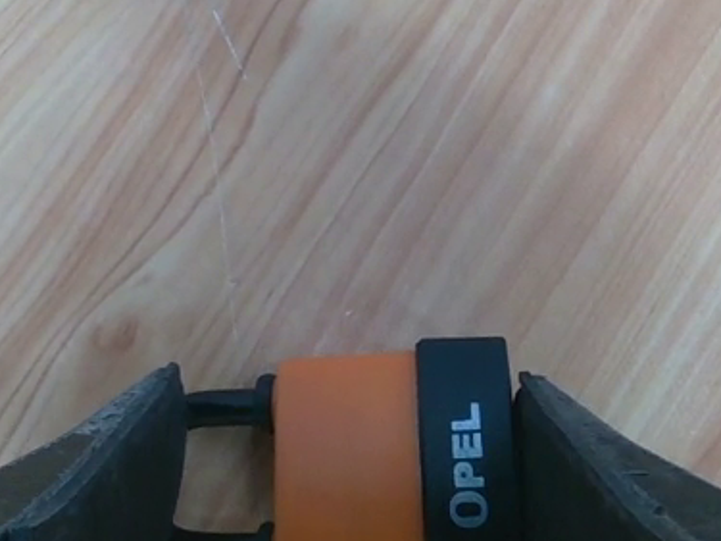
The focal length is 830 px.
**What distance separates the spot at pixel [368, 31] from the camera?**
About 178 mm from the camera.

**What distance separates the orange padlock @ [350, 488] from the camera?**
That's 139 mm.

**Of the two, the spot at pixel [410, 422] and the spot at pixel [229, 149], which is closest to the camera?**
It looks like the spot at pixel [410, 422] is nearer.

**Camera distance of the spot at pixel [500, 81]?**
178 mm or so.

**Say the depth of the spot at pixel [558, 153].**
Roughly 177 mm from the viewpoint.

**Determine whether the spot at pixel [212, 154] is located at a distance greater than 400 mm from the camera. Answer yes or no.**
no

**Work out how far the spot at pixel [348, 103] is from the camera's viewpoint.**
The depth is 174 mm.

